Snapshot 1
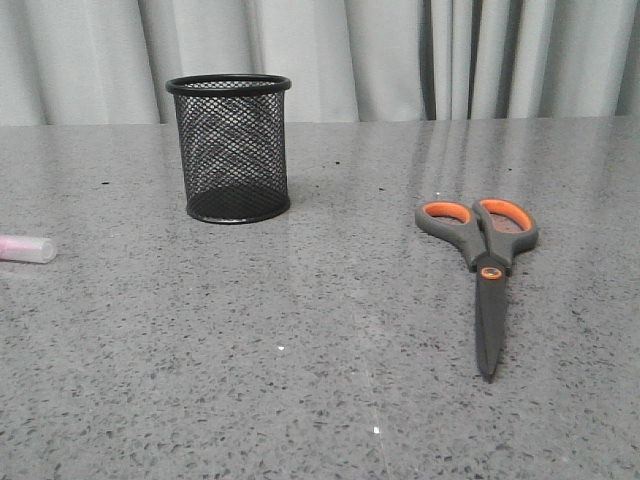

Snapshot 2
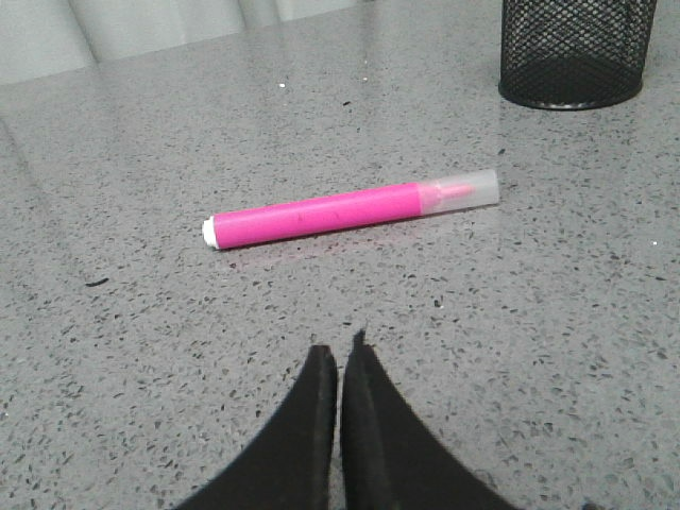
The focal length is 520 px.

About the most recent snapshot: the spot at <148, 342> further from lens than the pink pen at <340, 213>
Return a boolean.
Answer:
False
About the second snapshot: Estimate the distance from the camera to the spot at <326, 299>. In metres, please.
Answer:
0.201 m.
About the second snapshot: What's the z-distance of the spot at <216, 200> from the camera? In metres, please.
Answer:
0.277 m.
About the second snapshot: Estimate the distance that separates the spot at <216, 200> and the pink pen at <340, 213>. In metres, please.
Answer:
0.082 m.
